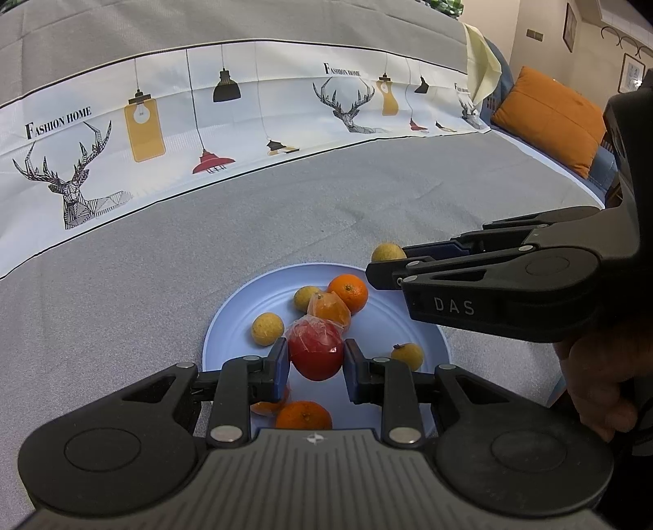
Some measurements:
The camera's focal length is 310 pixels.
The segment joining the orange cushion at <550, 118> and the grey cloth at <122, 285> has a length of 1541 mm.
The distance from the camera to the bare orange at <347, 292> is 271 mm.
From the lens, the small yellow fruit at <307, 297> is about 271 mm away.
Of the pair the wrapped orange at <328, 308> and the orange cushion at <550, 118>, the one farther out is the orange cushion.
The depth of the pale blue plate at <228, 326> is 249 mm.
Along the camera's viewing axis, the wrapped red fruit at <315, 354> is 139 mm out.
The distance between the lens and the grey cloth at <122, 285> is 283 mm.
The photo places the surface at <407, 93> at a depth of 757 mm.
